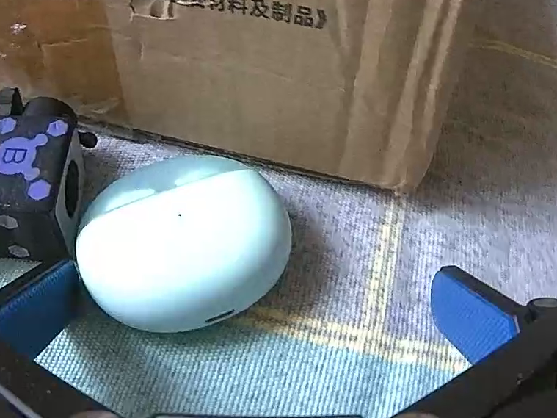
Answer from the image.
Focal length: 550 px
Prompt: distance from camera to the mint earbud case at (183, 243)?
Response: roughly 13.5cm

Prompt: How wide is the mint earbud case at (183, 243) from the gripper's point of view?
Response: roughly 5.8cm

